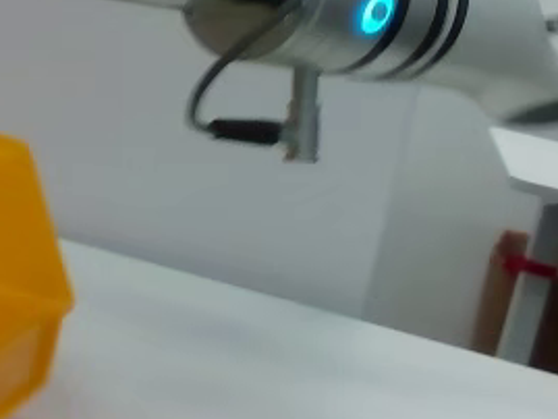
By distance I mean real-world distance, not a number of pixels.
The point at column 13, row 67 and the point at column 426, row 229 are 6.7ft apart.
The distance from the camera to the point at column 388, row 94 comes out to 2.7ft.
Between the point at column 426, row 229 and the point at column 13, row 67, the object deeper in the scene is the point at column 426, row 229.
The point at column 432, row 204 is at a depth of 9.2ft.
